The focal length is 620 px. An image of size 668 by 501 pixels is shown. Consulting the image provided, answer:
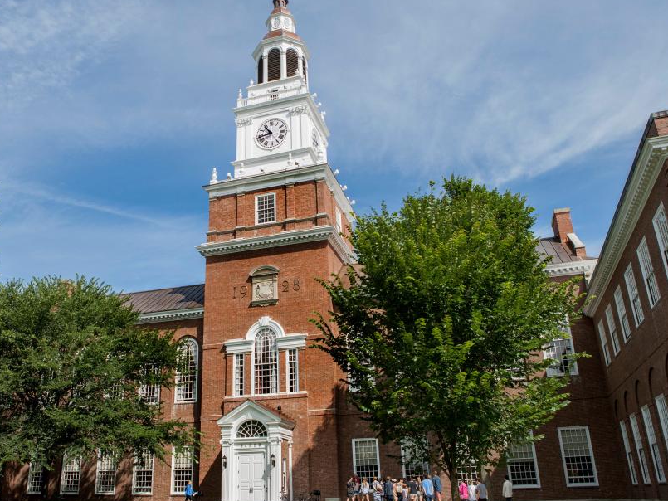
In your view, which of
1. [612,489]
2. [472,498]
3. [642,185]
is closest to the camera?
[642,185]

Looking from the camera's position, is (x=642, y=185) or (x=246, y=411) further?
(x=246, y=411)

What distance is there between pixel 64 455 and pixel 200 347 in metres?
8.92

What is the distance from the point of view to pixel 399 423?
15.6 m

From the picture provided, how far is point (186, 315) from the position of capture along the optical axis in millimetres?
35024

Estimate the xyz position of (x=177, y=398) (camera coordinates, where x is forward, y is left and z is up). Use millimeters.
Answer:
(33352, 8366, -7930)

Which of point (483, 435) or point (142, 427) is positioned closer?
point (483, 435)

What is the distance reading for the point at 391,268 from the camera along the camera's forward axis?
16.7 m

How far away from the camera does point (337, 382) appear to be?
1184 inches

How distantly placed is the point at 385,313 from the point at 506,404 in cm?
386

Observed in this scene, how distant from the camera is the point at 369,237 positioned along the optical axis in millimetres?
17820

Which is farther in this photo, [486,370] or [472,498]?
[472,498]

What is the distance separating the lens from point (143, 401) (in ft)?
98.9

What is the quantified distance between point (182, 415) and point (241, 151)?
50.7 ft

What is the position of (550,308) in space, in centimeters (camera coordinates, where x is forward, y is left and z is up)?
(1674, -576, -153)

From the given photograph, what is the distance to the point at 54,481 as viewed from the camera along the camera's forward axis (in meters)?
33.7

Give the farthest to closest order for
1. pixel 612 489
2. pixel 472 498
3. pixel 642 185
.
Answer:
pixel 612 489
pixel 472 498
pixel 642 185

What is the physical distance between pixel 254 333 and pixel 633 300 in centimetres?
1752

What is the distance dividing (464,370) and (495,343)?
1035mm

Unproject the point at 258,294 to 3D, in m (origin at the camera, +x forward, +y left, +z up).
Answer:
(32.31, 3.93, -2.30)

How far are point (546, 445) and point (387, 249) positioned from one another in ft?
55.6

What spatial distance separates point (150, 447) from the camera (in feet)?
92.3

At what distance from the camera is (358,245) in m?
17.9
